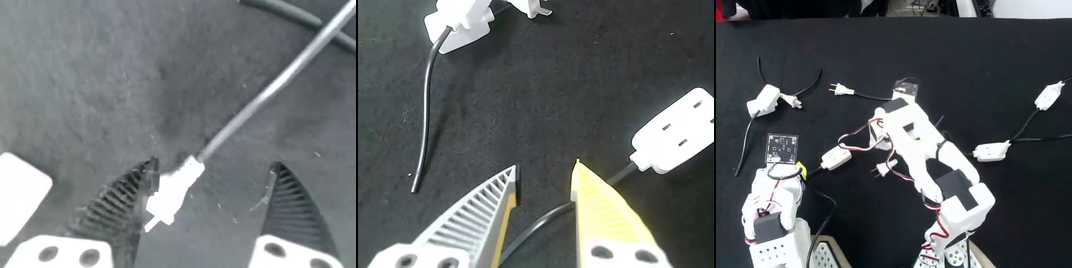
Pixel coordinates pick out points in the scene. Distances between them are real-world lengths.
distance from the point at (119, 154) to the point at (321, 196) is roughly 12.4 cm
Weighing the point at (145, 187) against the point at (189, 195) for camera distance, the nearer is the point at (145, 187).
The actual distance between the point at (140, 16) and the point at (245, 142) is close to 8.0 cm.
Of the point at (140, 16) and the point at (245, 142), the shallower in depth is the point at (140, 16).
